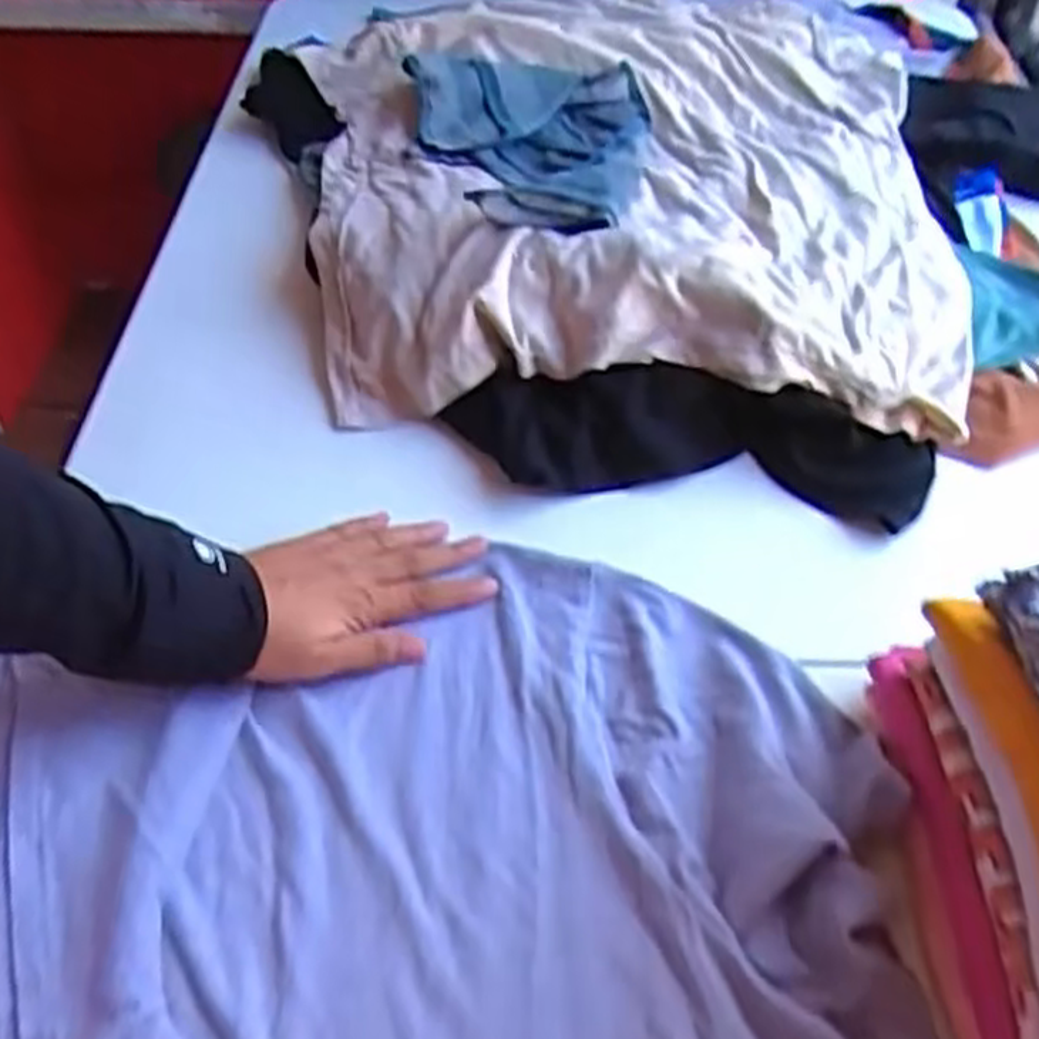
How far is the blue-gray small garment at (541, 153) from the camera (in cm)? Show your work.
Opposite edges: (416, 141), (647, 141)
Physical span ~ 17.8 cm
Apparent span = 647 - 416 = 231 px
Focal length ~ 1080 px
Depth = focal length * physical span / apparent span = 1080 * 17.8 / 231 = 83.2 cm
